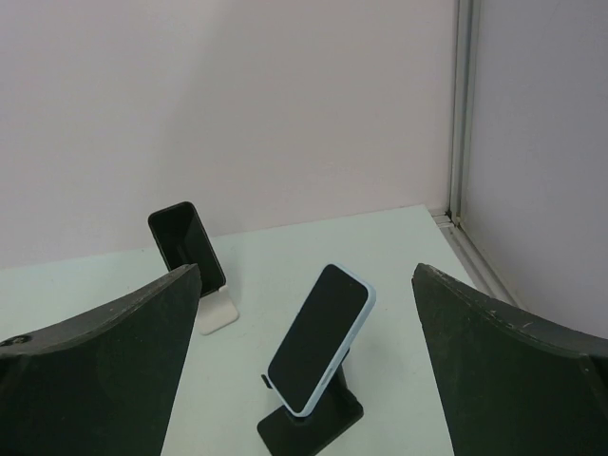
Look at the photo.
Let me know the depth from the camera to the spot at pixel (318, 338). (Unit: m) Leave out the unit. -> 0.368
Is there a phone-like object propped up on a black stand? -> Yes, a phone-like object with a dark face and pale edge is leaning on a black stand.
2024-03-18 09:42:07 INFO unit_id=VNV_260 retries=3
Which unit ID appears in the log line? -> VNV_260
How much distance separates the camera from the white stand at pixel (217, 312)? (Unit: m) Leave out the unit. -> 0.612
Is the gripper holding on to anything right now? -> No, the gripper's dark fingers are open and not holding anything.
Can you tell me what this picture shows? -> Two dark, flat rectangular objects are propped up on small stands, one black and one white, on a pale tabletop by a plain wall, with two dark gripper fingers in the foreground.
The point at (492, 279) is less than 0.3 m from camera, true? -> no
